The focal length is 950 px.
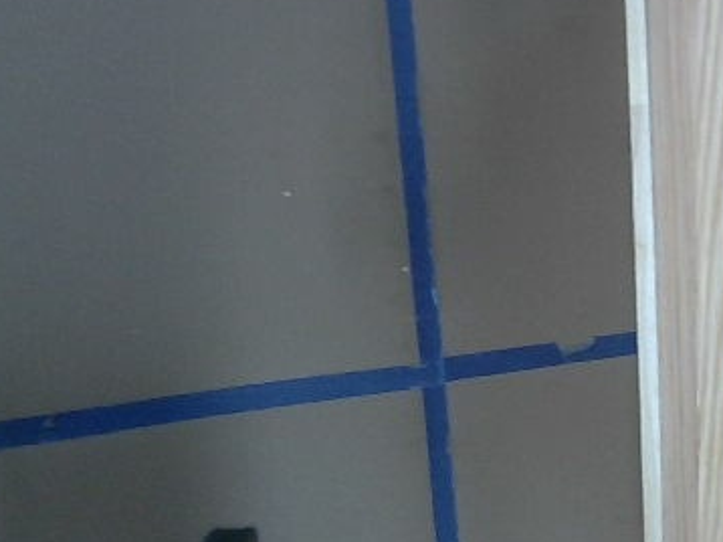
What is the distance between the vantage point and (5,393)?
30.6 centimetres

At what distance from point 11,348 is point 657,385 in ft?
0.718

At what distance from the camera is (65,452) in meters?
0.311

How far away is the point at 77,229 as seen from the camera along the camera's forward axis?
306 millimetres

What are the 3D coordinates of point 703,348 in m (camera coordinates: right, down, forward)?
(0.089, 0.020, 0.239)

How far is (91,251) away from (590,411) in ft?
0.599

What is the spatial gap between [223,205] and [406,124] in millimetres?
67

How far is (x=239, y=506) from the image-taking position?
323 mm

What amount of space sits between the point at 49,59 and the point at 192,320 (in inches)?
3.51

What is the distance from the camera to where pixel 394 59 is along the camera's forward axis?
0.319m

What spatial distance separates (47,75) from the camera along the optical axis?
30.0 centimetres

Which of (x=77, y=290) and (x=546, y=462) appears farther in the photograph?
(x=546, y=462)

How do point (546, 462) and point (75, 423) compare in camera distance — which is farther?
point (546, 462)

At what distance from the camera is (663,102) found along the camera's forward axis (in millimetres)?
317

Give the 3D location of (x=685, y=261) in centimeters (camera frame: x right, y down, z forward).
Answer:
(11.0, -0.3, 31.3)

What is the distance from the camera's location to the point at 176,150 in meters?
0.309

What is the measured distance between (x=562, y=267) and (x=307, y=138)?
0.101 metres

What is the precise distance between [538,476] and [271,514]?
0.322ft

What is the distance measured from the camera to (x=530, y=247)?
335 mm

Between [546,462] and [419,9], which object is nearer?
[419,9]

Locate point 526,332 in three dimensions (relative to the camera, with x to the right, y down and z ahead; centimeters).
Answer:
(5.9, 2.2, 33.8)
